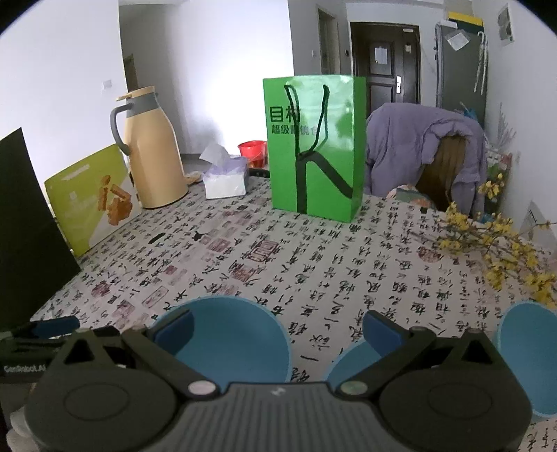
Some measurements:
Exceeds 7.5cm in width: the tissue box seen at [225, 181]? yes
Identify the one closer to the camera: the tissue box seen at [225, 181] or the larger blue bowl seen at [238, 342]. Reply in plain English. Of the two, the tissue box seen at [225, 181] and the larger blue bowl seen at [238, 342], the one nearest the camera is the larger blue bowl.
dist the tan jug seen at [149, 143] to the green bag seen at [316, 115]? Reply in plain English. The green bag seen at [316, 115] lies at a distance from the tan jug seen at [149, 143] of about 41.2cm.
